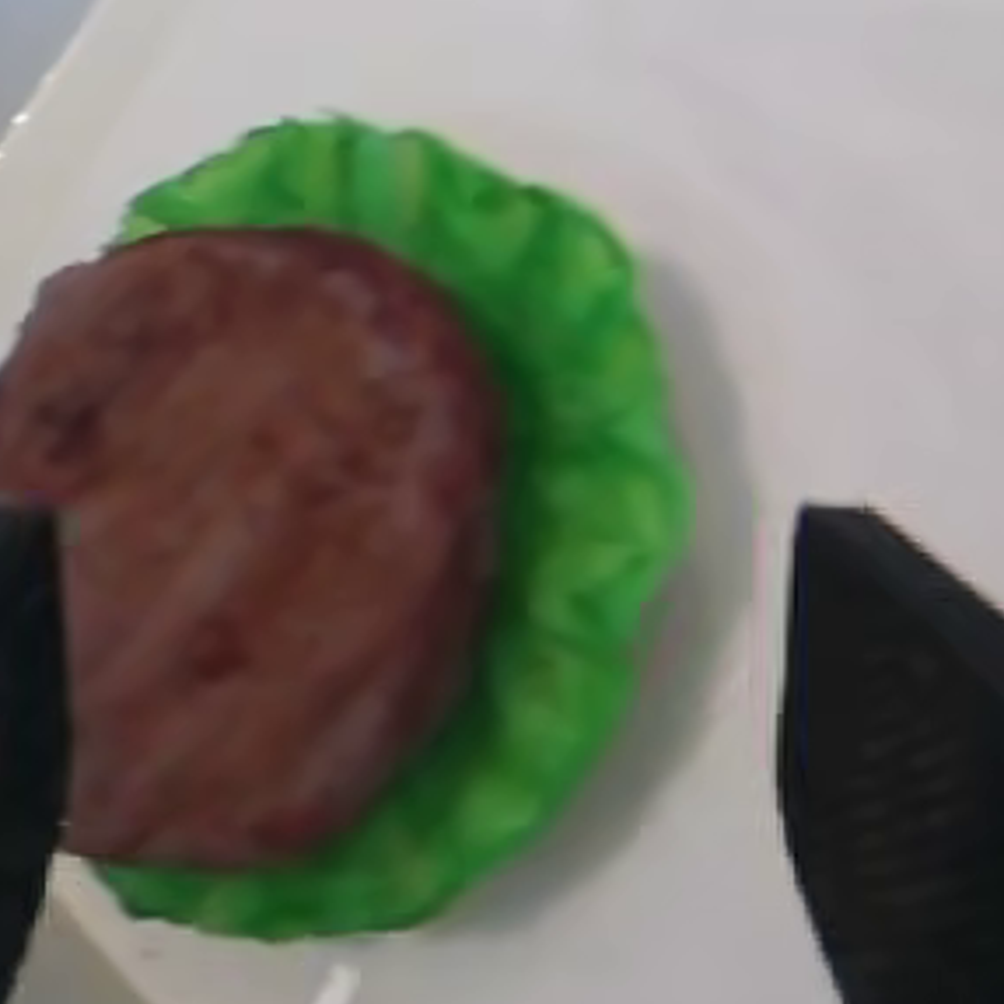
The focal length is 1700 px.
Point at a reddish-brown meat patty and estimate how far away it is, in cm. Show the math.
Location: (257, 418)
Endpoints: (229, 232), (229, 865)
Size in pixels = 865 − 232 = 633 px
Physical size ≈ 8.4 cm
Distance = focal length × physical size ÷ size in pixels = 1700 × 8.4 ÷ 633 = 22.6 cm
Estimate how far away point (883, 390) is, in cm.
24.2
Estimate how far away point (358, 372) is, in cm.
22.6
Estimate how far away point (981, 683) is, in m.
0.091
